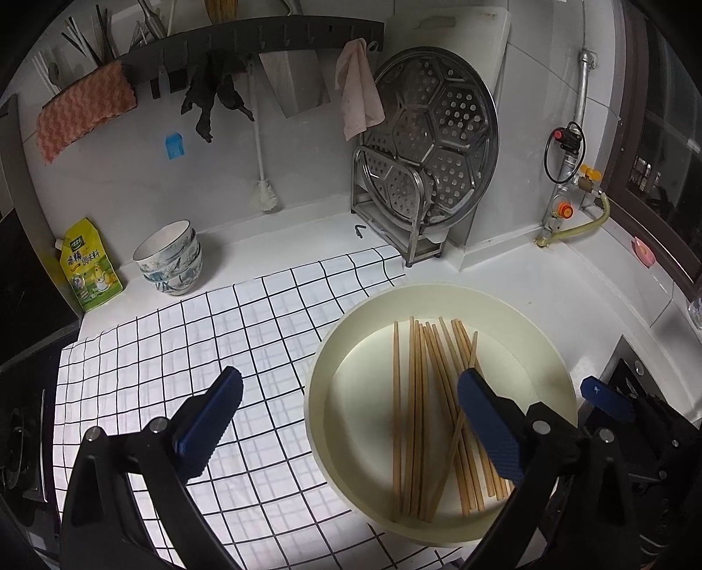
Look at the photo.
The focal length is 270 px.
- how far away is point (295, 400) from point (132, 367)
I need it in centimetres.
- 26.9 centimetres
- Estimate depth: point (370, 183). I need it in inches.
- 19.5 inches
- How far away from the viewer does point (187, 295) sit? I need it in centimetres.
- 40.7 centimetres
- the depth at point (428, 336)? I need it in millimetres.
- 327 millimetres
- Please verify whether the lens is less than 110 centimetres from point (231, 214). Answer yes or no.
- yes
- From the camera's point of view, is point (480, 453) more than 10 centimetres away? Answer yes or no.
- yes
